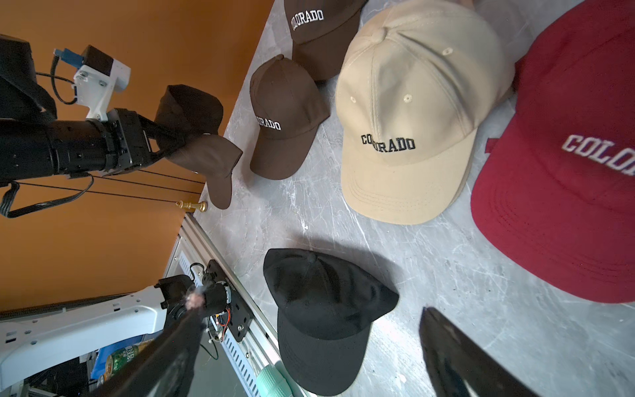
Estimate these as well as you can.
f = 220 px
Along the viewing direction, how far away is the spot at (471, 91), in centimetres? 24.0 centimetres
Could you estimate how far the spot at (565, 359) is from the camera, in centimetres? 21.9 centimetres
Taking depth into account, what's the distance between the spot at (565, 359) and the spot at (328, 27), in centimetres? 53.4 centimetres
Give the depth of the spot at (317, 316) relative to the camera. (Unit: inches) 11.9 inches
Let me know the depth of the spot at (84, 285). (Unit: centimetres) 60.7 centimetres
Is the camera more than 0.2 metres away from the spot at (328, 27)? yes
